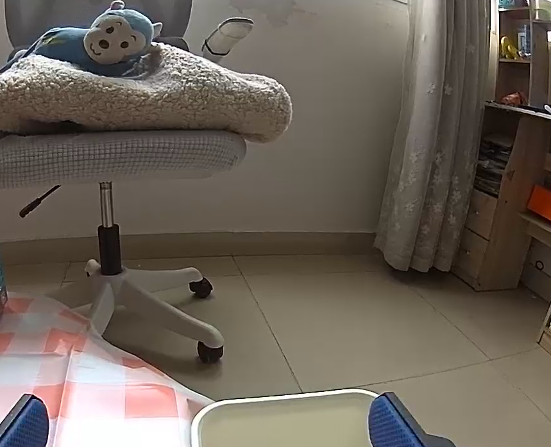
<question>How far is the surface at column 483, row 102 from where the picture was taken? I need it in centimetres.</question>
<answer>128.4</answer>
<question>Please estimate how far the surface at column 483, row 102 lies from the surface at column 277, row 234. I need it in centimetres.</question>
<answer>95.6</answer>
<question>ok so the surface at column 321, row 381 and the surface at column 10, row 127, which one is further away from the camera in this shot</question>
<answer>surface at column 321, row 381</answer>
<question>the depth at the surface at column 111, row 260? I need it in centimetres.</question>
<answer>84.9</answer>
